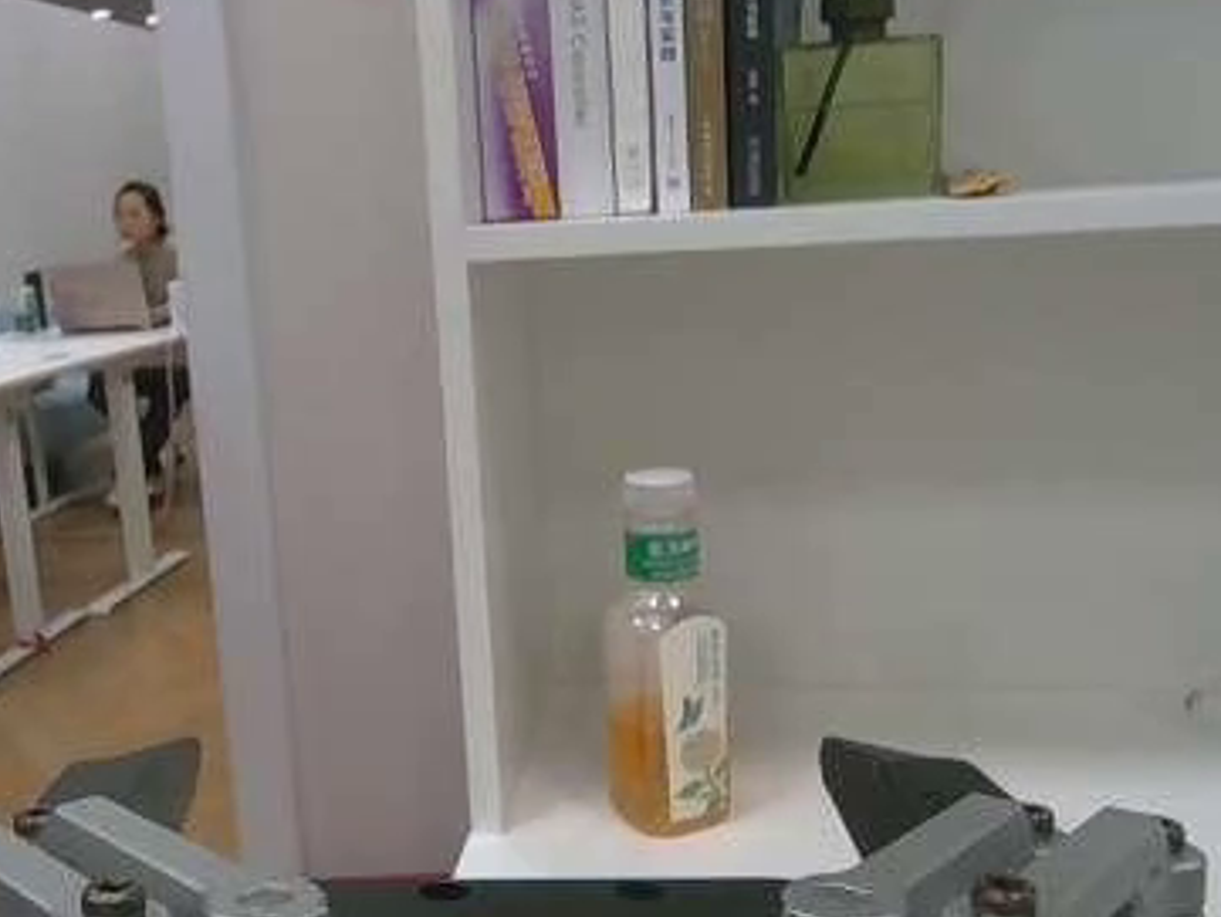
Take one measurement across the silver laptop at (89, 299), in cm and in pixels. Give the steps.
True size: about 34.5 cm
Edge pixels: (47, 305), (144, 292)
Size in the image = sqrt((144 - 47)^2 + (305 - 292)^2) = 98 px
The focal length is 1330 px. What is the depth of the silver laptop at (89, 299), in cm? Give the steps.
Distance = focal length * true size / size in the image = 1330 * 34.5 / 98 = 468.2 cm
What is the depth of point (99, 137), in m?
6.205
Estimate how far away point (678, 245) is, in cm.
68.0
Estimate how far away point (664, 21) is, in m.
0.703
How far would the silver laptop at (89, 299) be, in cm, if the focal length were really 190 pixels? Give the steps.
Distance = focal length * true size / size in the image = 190 * 34.5 / 98 = 66.9 cm
